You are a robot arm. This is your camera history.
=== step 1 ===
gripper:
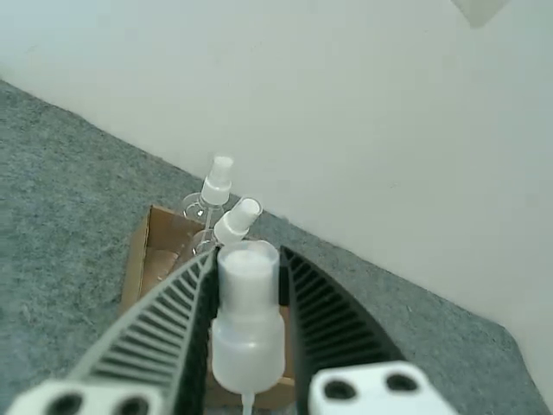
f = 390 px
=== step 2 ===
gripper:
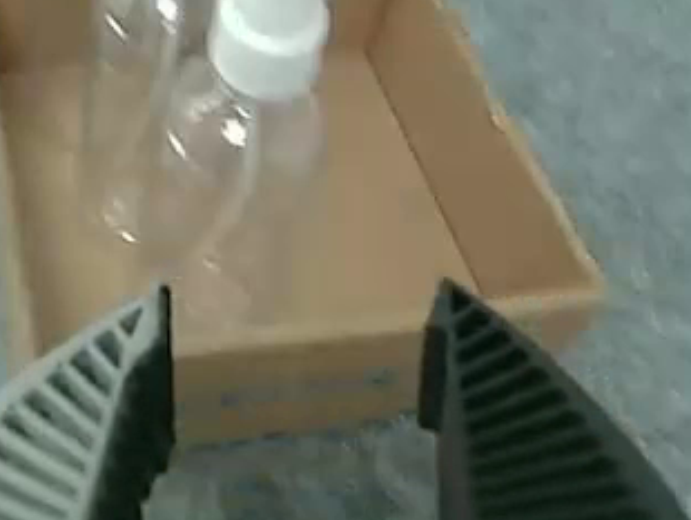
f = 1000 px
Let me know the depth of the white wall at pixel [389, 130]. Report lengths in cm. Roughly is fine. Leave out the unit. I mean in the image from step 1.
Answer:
54
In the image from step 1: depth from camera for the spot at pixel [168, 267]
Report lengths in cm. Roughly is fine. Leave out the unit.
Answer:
45
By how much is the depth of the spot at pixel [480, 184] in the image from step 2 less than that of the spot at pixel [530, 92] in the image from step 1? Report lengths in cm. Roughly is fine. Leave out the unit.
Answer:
14
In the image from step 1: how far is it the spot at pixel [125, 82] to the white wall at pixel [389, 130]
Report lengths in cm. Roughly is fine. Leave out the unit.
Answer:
36
